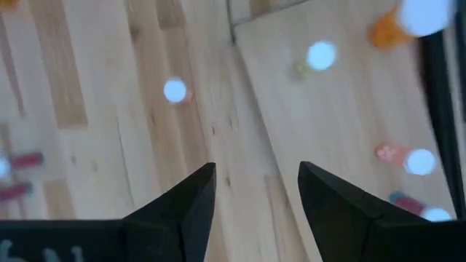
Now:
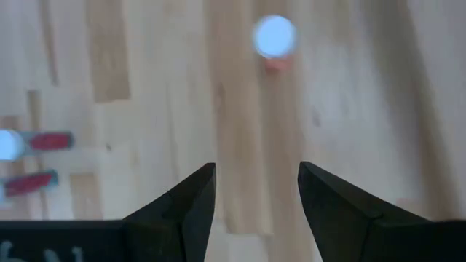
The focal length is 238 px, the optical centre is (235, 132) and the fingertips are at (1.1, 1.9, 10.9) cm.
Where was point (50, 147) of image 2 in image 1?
[26, 164]
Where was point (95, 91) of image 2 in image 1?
[57, 119]
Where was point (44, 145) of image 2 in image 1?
[22, 164]
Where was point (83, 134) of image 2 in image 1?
[51, 152]
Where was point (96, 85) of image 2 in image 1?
[58, 115]
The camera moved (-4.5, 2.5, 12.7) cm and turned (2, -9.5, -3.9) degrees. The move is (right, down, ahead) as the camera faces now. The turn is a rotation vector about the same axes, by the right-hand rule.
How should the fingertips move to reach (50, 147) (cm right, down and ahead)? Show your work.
Same point in image 1: (26, 164)
Lens distortion: small
Corrected for the turn = (26, 164) rotated by (-2, 9.5, 3.9) degrees = (85, 157)
Shift in x = 85 − 50 = 35 px
Pixels from centre = 85 − 235 = -150 px
Depth = (focal length × move right − pixels from centre × move ahead) / shift = (238 × (-4.5) − (-150) × 12.7) / 35 = (-1071 − (-1905)) / 35 = 834 / 35 = 23.8 cm
Right of the camera ≈ -18.8 cm
Down from the camera ≈ 1.5 cm
From the fingertips = (right, down, depth) − fingertips = (-18.8, 1.5, 23.8) − (1.1, 1.9, 10.9) = (-19.9, -0.4, 12.9) cm
Is that point where the fingertips would close? no
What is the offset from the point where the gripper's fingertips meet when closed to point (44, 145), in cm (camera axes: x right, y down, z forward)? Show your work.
Same point in image 1: (22, 164)
Lens distortion: small
Corrected for the turn = (22, 164) rotated by (-2, 9.5, 3.9) degrees = (82, 157)
Shift in x = 82 − 44 = 38 px
Pixels from centre = 82 − 235 = -153 px
Depth = (focal length × move right − pixels from centre × move ahead) / shift = (238 × (-4.5) − (-153) × 12.7) / 38 = (-1071 − (-1943.1)) / 38 = 872.1 / 38 = 22.9 cm
Right of the camera ≈ -18.6 cm
Down from the camera ≈ 1.3 cm
From the fingertips = (right, down, depth) − fingertips = (-18.6, 1.3, 22.9) − (1.1, 1.9, 10.9) = (-19.7, -0.6, 12.0) cm
Is that point where the fingertips would close? no
